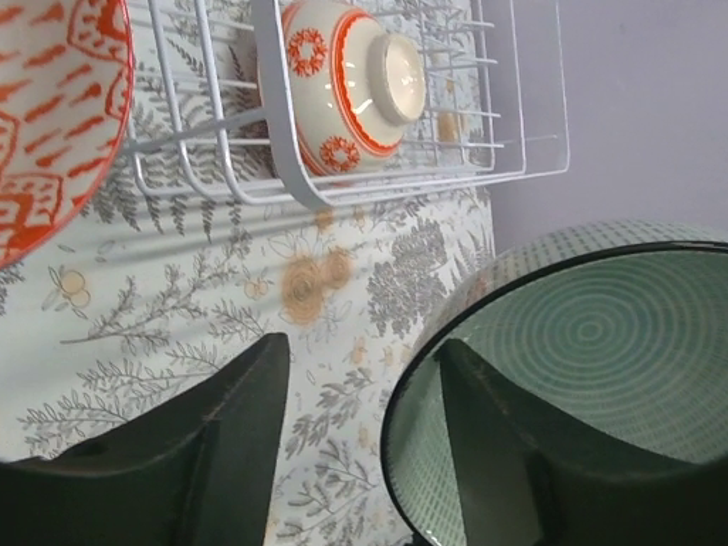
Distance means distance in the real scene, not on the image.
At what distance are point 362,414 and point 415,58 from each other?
0.813ft

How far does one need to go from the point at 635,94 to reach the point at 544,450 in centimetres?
62.8

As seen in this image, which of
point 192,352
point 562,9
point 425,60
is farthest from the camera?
point 562,9

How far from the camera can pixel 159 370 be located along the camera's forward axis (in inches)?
10.43

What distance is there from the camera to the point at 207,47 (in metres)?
0.195

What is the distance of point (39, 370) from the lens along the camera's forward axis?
0.218 metres

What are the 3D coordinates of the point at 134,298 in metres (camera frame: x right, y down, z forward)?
(-0.106, 0.012, 0.255)

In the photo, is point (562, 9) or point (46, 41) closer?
point (46, 41)

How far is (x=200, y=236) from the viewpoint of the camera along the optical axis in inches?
11.42

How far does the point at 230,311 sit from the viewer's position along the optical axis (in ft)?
1.003

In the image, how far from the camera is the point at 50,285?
223 mm

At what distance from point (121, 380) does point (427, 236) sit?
0.328m

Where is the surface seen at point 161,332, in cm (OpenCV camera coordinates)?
(-9.7, 2.9, 26.7)

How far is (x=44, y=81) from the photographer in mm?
154

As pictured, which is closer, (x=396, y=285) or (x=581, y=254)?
(x=581, y=254)

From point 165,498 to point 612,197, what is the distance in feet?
2.138

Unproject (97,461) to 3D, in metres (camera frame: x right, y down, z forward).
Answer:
(-0.032, 0.023, 0.066)

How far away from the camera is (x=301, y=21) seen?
29.7cm

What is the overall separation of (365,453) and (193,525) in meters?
0.358

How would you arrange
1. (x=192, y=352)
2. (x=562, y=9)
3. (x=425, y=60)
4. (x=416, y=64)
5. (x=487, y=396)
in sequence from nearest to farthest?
(x=487, y=396)
(x=192, y=352)
(x=416, y=64)
(x=425, y=60)
(x=562, y=9)

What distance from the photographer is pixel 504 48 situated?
655 mm

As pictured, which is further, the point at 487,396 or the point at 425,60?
the point at 425,60

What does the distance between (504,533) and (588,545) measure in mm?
29
